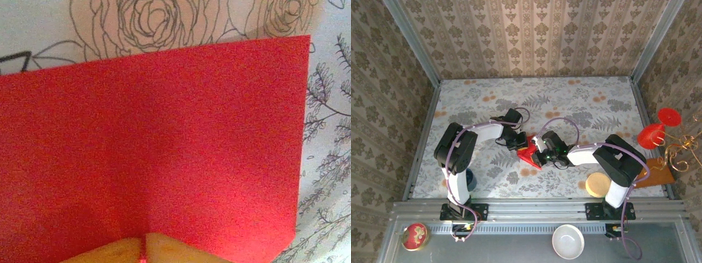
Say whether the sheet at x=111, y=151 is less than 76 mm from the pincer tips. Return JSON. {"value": true}
